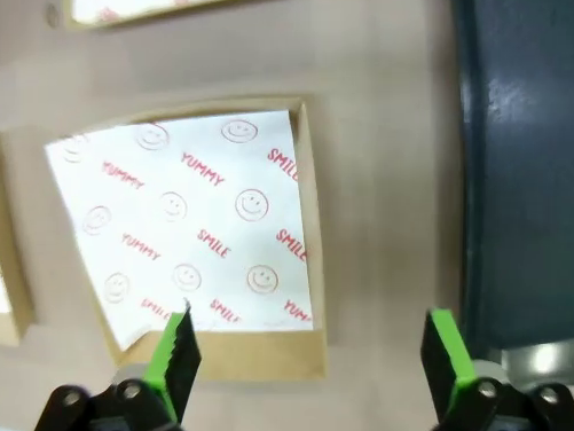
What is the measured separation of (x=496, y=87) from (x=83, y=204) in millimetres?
219

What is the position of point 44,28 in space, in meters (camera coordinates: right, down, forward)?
(-0.150, -0.113, 0.206)

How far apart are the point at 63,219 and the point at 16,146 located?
0.195 feet

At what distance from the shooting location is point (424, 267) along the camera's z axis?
0.704 ft

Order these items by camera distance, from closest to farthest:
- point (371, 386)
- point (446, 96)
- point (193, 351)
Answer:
point (193, 351) < point (446, 96) < point (371, 386)

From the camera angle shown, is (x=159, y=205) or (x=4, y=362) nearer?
(x=159, y=205)

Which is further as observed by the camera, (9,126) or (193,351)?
(9,126)

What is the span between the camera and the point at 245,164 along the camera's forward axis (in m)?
0.212

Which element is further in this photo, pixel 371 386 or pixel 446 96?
pixel 371 386

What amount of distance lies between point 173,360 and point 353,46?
0.160m

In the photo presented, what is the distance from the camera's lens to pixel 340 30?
0.188 metres

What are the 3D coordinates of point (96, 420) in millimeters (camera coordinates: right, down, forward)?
(-49, 52, 89)

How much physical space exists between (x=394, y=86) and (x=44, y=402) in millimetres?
366

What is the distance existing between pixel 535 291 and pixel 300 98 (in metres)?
0.171

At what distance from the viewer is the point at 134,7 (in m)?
0.192

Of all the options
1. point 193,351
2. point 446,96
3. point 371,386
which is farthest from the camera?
point 371,386

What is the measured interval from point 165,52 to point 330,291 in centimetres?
15.7

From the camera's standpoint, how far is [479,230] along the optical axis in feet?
0.656

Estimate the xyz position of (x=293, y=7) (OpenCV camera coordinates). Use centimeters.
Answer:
(0.3, -10.3, 18.8)

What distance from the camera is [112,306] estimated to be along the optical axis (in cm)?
23.1

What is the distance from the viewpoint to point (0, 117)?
22.6cm

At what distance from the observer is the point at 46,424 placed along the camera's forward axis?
7.9 cm

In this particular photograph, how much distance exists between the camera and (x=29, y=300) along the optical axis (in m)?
0.263
